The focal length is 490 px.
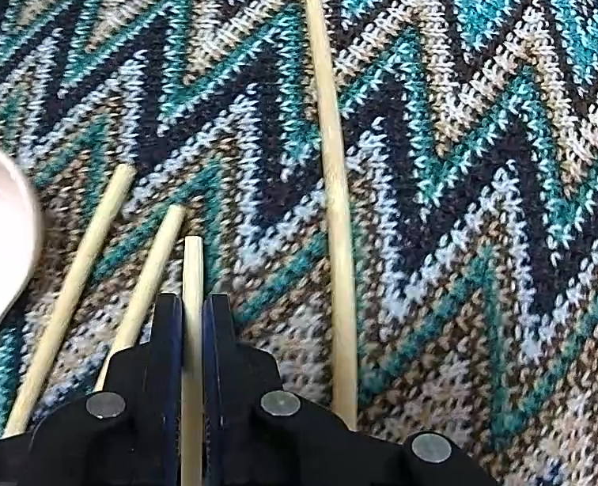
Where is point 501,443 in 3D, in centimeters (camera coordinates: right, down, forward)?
(5.6, 5.3, 11.4)

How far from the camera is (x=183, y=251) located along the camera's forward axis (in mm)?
131

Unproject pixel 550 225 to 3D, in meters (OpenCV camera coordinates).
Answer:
(0.071, -0.003, 0.124)

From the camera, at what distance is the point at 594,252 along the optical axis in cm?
12.1

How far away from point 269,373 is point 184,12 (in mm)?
120

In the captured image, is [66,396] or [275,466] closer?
[275,466]

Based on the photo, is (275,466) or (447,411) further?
(447,411)

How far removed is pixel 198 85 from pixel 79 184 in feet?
0.157

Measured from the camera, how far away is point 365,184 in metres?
0.131

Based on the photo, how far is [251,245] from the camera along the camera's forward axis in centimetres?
13.0

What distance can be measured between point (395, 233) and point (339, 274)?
1.8 cm

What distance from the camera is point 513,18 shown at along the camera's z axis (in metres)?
0.137

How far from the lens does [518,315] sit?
0.393ft

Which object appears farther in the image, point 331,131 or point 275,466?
point 331,131

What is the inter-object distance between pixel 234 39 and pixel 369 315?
92 mm

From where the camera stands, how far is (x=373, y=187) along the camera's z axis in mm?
130

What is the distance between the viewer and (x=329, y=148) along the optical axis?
0.130 metres
